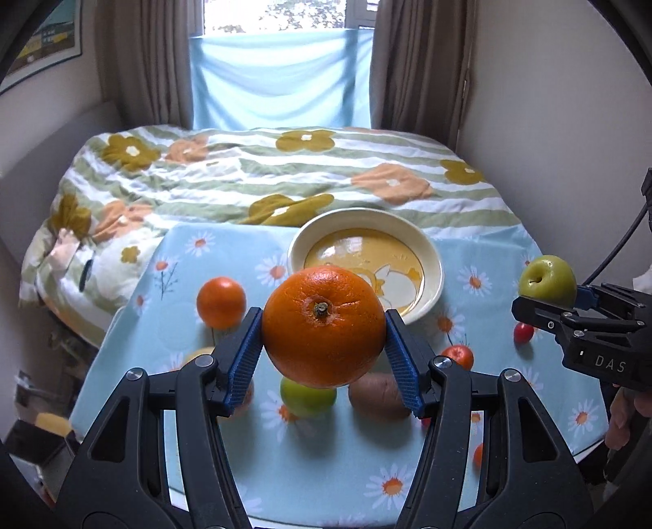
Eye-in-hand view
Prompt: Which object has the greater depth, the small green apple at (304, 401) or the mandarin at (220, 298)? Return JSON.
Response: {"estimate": "mandarin"}

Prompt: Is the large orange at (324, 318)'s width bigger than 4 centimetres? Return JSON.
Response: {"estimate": true}

